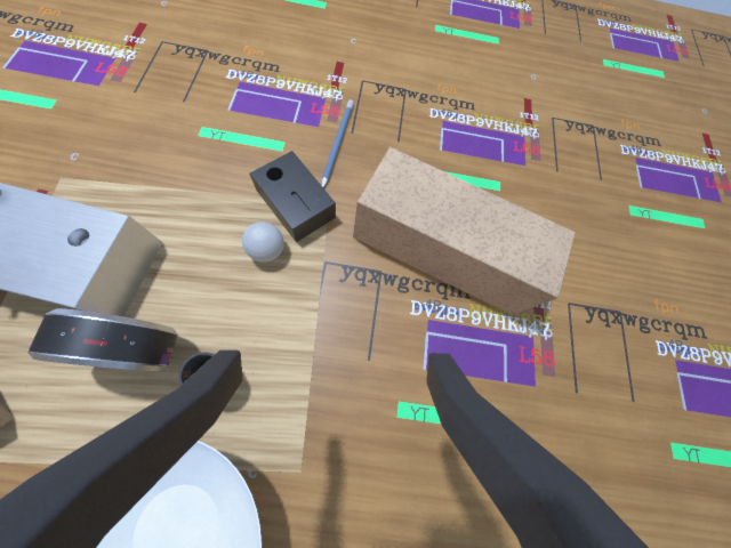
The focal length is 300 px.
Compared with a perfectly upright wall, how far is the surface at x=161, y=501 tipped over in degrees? 89°
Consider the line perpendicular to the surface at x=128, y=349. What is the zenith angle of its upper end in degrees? 49°
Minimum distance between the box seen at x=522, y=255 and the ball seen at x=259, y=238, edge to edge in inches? 3 inches
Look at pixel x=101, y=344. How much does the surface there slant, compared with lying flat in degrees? 27°
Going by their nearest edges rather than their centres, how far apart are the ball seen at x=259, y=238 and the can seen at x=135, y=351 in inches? 4 inches
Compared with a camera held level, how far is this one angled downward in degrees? 70°
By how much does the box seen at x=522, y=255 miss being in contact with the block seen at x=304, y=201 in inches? 1 inch
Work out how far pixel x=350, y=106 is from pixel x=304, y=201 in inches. 7 inches
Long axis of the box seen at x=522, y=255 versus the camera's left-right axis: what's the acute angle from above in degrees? 26°
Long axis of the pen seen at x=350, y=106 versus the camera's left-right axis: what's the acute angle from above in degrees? 77°
